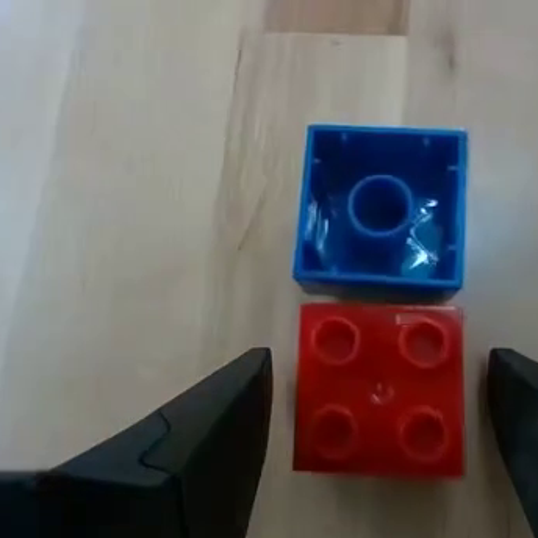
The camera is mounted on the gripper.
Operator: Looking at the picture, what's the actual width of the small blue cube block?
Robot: Roughly 31 mm
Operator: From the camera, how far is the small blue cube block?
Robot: Roughly 97 mm
